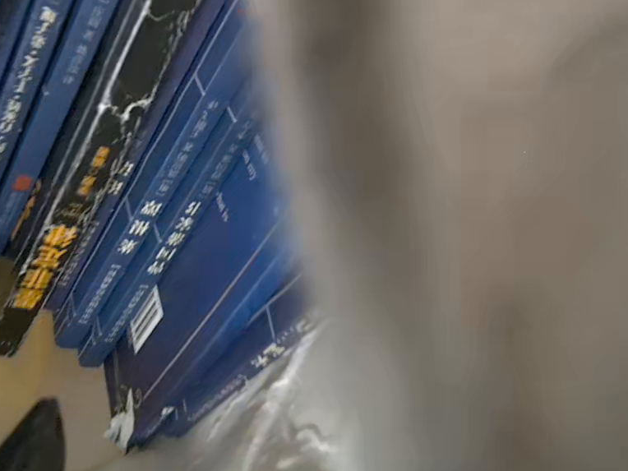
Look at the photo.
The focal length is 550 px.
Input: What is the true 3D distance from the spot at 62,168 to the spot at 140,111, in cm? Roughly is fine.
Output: 3cm
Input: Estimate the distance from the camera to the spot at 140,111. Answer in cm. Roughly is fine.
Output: 16cm
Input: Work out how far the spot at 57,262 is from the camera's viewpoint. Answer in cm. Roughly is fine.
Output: 20cm
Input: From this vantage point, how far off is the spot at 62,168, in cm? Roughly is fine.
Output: 17cm
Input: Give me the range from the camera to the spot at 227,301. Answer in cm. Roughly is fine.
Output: 18cm
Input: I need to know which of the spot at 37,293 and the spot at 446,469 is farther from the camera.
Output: The spot at 37,293
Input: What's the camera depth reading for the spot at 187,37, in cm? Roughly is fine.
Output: 15cm
